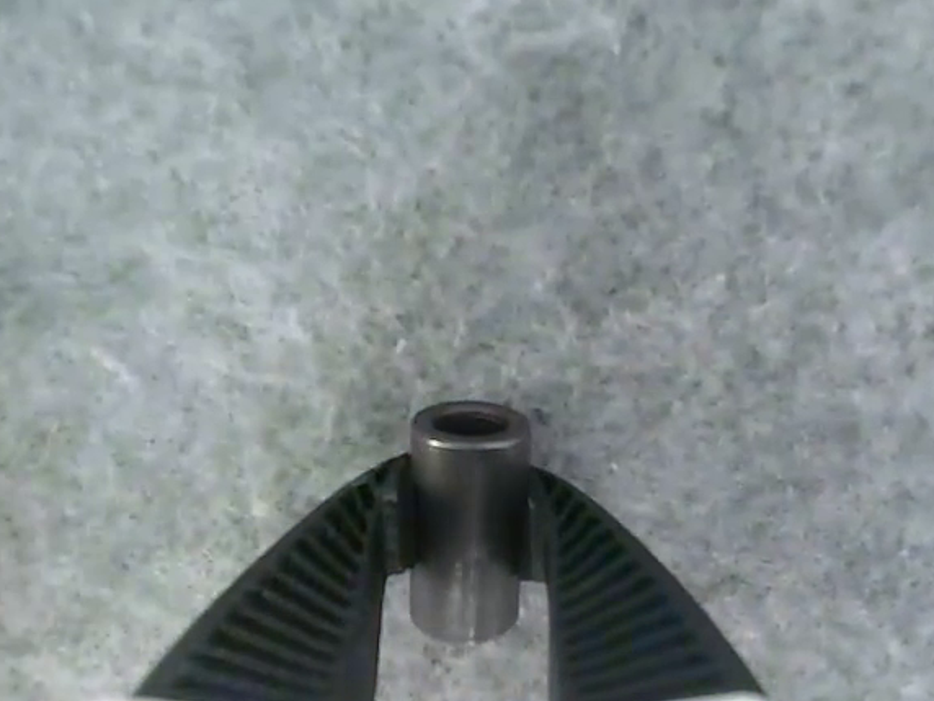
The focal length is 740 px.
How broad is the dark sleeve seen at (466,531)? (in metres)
0.018 metres

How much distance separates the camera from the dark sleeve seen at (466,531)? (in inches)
4.4 inches

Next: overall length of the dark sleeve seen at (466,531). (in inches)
1.5 inches

